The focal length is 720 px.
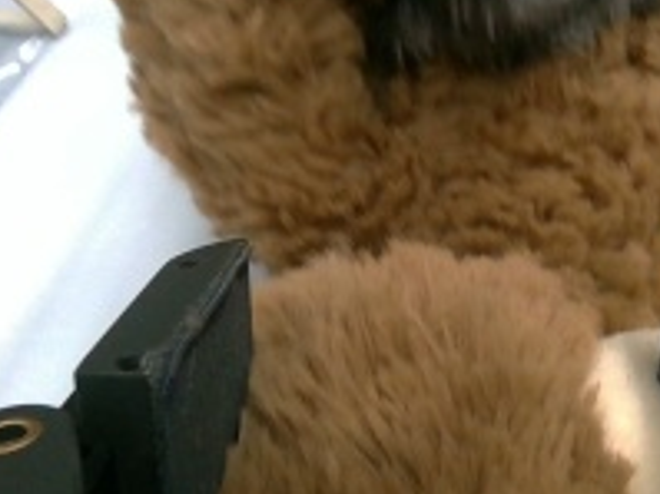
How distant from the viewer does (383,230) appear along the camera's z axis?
15.9 centimetres

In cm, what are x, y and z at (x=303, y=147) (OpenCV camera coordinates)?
(-0.5, -2.2, 15.8)

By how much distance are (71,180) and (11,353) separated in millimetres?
68

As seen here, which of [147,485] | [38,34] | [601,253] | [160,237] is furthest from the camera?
[38,34]

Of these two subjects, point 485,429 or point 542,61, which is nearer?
point 485,429

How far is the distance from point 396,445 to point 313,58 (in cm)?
9.4

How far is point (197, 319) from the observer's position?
8.0 centimetres

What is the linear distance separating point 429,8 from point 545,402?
9.3 centimetres

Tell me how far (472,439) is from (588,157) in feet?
0.270

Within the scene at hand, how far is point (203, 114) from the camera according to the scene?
6.37 inches

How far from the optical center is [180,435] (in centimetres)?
7.5

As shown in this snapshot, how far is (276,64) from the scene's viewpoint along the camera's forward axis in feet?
0.507

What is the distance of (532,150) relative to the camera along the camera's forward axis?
5.94 inches

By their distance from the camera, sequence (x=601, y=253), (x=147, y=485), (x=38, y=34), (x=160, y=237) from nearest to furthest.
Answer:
1. (x=147, y=485)
2. (x=601, y=253)
3. (x=160, y=237)
4. (x=38, y=34)

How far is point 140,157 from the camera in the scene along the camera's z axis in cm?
27.0

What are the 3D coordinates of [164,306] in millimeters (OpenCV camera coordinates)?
(-18, 7, 84)

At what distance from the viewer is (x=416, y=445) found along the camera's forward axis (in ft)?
0.291

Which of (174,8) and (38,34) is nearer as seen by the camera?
(174,8)

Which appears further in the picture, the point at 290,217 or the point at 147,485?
the point at 290,217

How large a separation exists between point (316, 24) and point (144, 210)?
123mm

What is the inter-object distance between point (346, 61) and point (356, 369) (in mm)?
83

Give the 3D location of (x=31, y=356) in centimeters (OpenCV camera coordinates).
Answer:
(-8.9, 3.3, 22.6)

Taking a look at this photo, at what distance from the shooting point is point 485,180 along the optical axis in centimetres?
15.3
